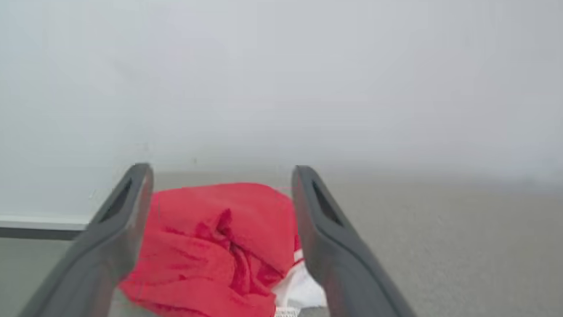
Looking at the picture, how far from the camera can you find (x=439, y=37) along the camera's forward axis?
22.77 inches

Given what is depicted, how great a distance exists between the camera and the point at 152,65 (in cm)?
51.0

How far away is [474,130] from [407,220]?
1.068 feet

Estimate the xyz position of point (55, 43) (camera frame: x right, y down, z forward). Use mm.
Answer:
(-321, -164, 457)

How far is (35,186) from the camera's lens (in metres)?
0.615

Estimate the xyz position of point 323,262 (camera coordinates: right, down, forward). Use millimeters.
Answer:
(9, 24, 84)

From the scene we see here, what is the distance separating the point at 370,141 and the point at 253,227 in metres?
0.431

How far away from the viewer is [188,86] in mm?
546

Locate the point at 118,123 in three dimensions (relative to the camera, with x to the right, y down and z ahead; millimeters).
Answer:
(-276, -59, 564)

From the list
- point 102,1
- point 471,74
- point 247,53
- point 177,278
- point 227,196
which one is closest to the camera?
point 177,278

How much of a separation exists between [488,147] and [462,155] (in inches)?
2.09

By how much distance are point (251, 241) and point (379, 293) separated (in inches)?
10.24

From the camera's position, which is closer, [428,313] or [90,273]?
[90,273]

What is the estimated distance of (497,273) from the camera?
0.467 metres

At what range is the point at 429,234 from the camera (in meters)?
0.496

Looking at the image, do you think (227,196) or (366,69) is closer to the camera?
(227,196)

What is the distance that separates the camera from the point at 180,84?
0.541 meters

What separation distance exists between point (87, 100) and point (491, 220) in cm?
63.3

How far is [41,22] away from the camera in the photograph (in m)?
0.434

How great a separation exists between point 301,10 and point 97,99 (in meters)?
0.341

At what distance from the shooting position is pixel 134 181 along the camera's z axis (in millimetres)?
93

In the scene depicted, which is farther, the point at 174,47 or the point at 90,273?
the point at 174,47

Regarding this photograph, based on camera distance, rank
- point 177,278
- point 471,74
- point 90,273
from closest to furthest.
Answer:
point 90,273, point 177,278, point 471,74
